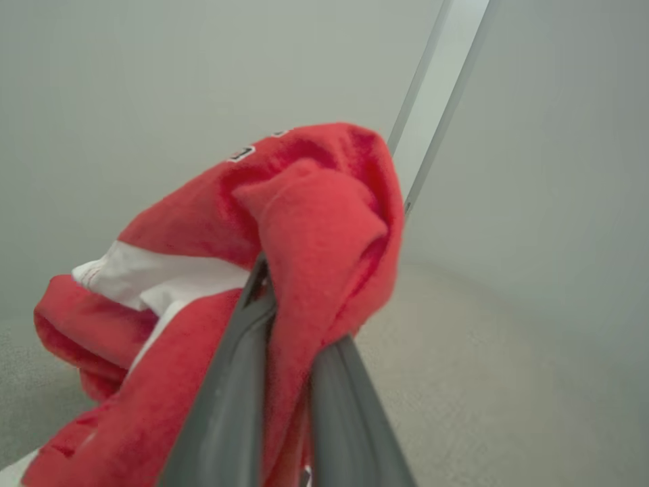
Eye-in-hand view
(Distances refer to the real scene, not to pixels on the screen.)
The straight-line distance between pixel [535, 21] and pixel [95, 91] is 37 inches.
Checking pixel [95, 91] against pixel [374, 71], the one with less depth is pixel [95, 91].
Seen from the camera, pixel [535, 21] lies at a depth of 31 inches.
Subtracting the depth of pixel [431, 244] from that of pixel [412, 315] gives -22 inches.
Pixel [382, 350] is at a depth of 16 inches.
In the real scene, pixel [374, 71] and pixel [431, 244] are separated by 21 inches, point to point.
